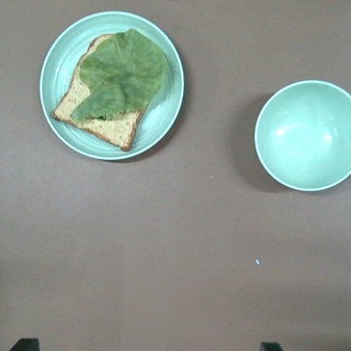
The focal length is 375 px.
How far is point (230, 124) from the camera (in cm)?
51.7
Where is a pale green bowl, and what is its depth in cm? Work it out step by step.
Pixel: (311, 135)
Endpoints: (311, 80), (311, 191)
Span in pixels = 191 - 80 = 111 px
Real span ≈ 13.8 cm
Depth = focal length × real span / span in pixels = 375 × 13.8 / 111 = 46.6 cm
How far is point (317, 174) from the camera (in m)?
0.490
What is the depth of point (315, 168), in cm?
49.4
